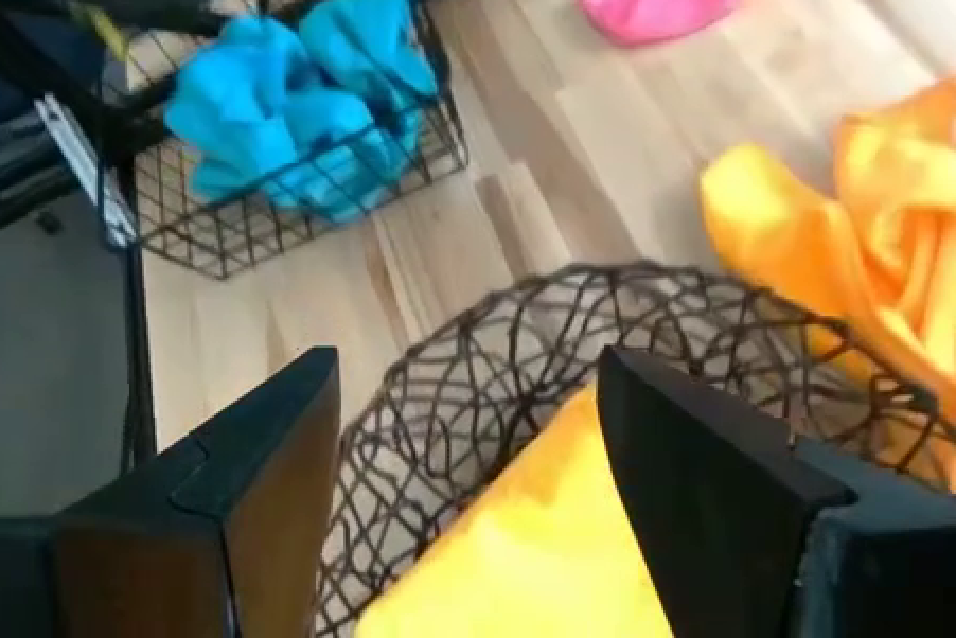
For alignment with the orange-yellow towel at (931,257), would you move the gripper left or right?
A. right B. left
A. right
would 200 millimeters of forward travel leave the gripper short of the orange-yellow towel at (931,257)
A. No B. Yes
B. Yes
